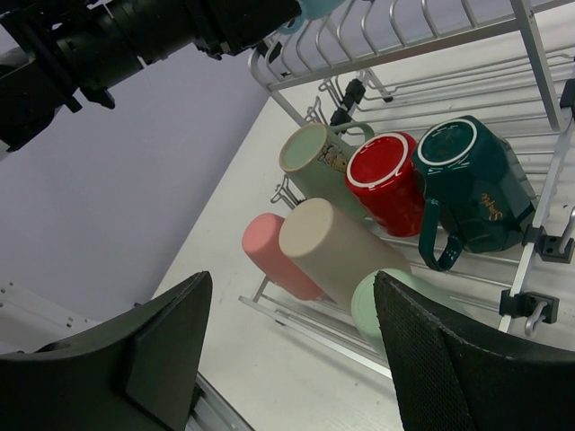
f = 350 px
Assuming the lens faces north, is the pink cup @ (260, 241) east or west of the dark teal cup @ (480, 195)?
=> west
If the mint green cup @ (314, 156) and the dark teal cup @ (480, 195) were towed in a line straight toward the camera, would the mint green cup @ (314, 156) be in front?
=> no
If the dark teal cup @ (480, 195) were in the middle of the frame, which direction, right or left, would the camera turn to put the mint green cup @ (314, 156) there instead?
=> left
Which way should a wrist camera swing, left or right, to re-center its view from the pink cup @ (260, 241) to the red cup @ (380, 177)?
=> right
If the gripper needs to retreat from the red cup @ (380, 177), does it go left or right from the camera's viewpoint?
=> left
